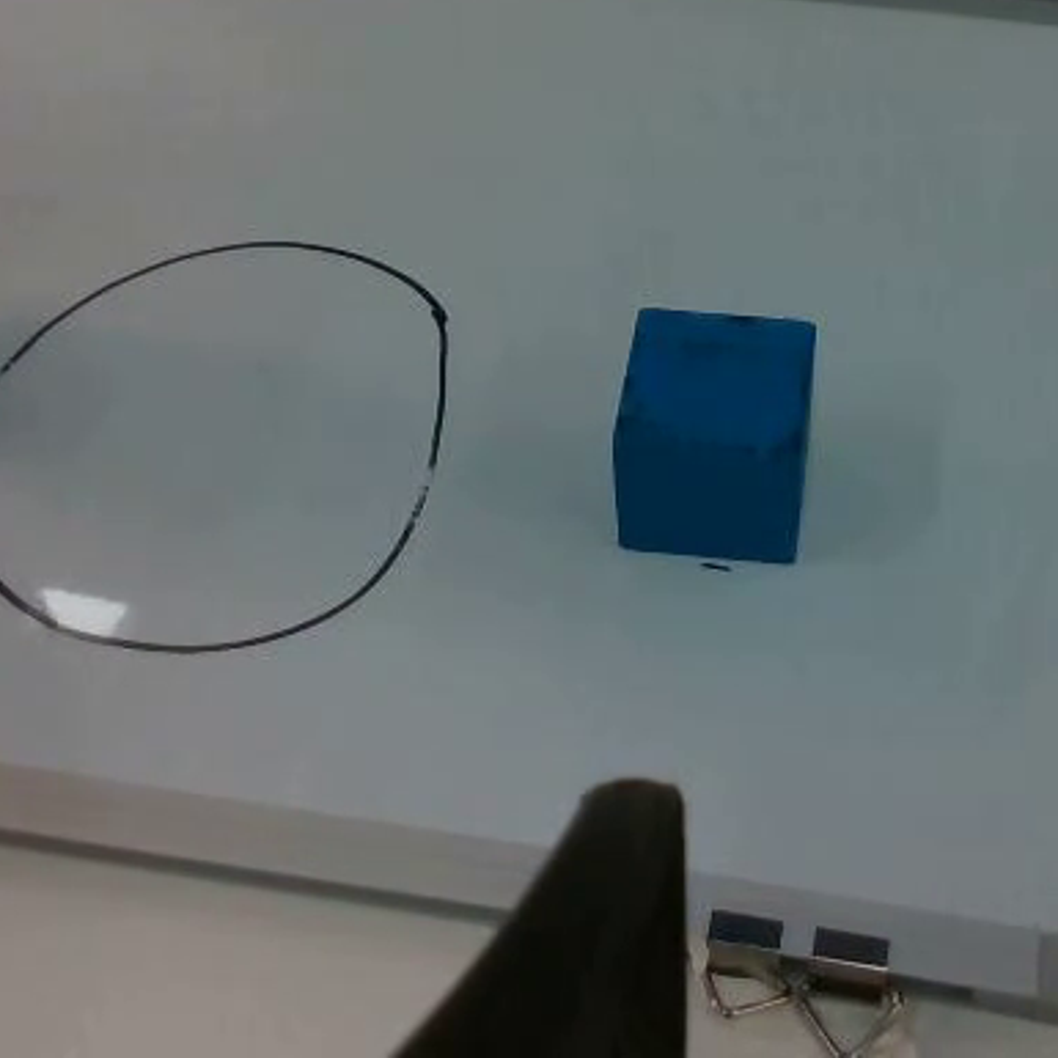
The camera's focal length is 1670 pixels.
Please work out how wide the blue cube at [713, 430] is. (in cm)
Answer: 5.0 cm.
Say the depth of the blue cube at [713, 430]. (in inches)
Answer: 17.0 in.
